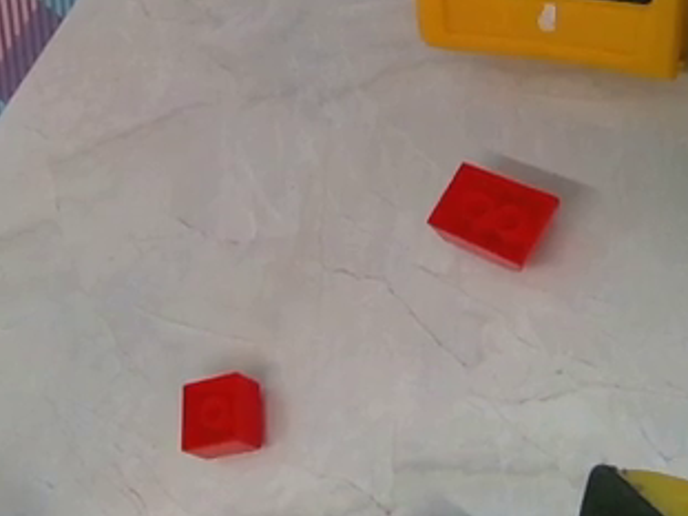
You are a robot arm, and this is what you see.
If I poke the red studded plastic brick near (494, 215) on its left side, will it slide toward the centre of the photo?
Answer:
no
After mirroring the image top-to-bottom, is the red studded plastic brick near (494, 215) on the left or right side?
Answer:
right
